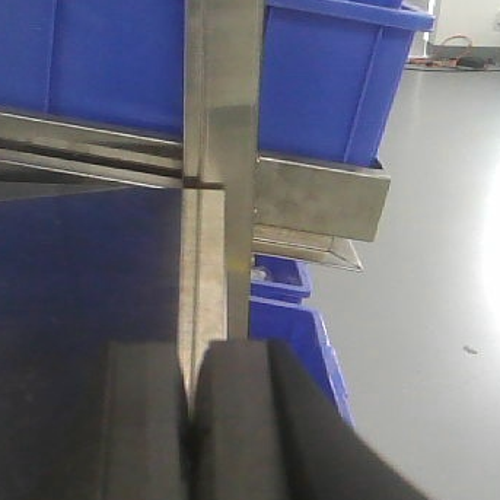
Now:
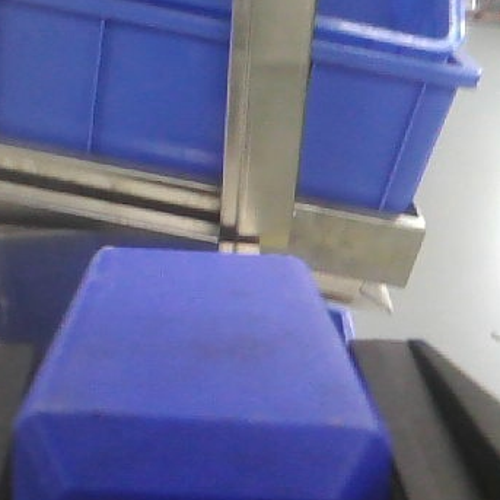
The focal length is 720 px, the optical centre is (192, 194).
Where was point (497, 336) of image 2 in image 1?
[470, 349]
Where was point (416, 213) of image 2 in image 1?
[380, 167]
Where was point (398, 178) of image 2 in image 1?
[360, 131]
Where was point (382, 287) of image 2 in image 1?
[350, 244]
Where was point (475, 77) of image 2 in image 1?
[430, 19]
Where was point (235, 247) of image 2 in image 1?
[198, 193]
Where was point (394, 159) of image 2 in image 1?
[355, 109]
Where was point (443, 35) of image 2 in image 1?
out of view
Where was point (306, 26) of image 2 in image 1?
out of view
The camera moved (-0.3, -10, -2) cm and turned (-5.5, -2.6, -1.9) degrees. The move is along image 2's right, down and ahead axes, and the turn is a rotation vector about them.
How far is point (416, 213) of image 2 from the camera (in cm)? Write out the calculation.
Same point in image 1: (380, 167)
Lens distortion: small
Without the rotation = (380, 167) rotated by (5.5, 2.6, 1.9) degrees = (419, 103)
Disparity in y = 103 - 213 = -110 px
Pixels from centre = 103 - 194 = -91 px
Depth = (focal length * move down - pixels from centre * move ahead) / disparity = (720 * (-10) - (-91) * (-2)) / (-110) = (-7200 - 182) / (-110) = -7382 / (-110) = 67.1 cm
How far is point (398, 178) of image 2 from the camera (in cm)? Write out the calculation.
Same point in image 1: (360, 131)
Lens distortion: small
Without the rotation = (360, 131) rotated by (5.5, 2.6, 1.9) degrees = (400, 66)
Disparity in y = 66 - 178 = -112 px
Pixels from centre = 66 - 194 = -128 px
Depth = (focal length * move down - pixels from centre * move ahead) / disparity = (720 * (-10) - (-128) * (-2)) / (-112) = (-7200 - 256) / (-112) = -7456 / (-112) = 66.6 cm
